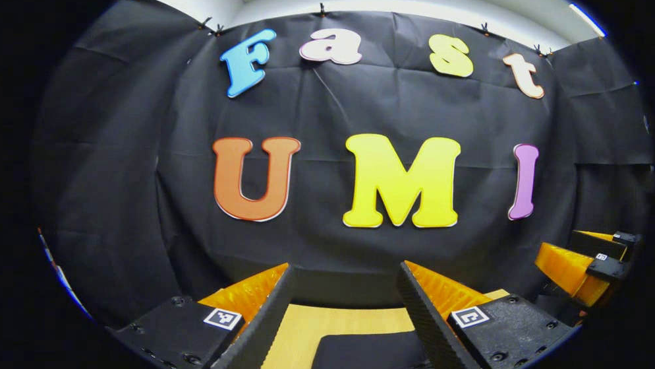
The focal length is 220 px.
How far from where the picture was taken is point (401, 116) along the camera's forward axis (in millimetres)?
566

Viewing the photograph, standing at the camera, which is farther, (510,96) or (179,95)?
(179,95)

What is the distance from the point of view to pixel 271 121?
24.16 inches

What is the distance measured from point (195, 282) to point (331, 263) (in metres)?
0.58

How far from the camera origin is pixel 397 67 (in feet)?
1.90

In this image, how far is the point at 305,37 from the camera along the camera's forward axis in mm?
607

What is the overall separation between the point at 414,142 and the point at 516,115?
0.43 meters

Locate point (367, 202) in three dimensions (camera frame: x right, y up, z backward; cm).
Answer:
(10.9, -5.6, -57.1)

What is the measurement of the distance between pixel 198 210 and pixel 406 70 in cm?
88.5

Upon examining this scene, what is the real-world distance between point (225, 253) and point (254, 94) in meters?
0.60

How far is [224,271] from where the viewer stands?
0.62 m

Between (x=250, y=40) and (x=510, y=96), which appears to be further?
(x=250, y=40)

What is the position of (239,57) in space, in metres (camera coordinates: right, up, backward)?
(-0.360, 0.553, -0.629)

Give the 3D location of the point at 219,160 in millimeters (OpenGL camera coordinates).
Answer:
(-357, 88, -623)

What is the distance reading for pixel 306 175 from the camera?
59.1 cm

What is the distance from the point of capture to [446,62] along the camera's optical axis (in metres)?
0.55

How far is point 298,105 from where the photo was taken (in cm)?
60.9

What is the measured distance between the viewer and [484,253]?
0.53 metres

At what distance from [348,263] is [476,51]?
3.412 ft

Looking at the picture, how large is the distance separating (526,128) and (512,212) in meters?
0.34
